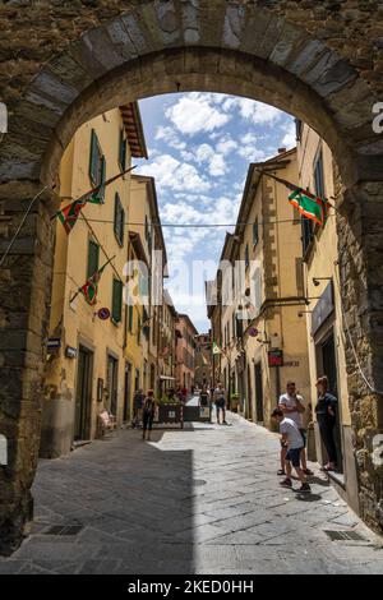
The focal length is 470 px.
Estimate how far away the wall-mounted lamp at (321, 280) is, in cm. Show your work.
Edges: (312, 281), (332, 280)
True span: about 33.6 cm
Apparent span = sqrt((332 - 312)^2 + (281 - 280)^2) = 20 px
Distance from the camera = focal length * true span / apparent span = 470 * 33.6 / 20 = 789.6 cm
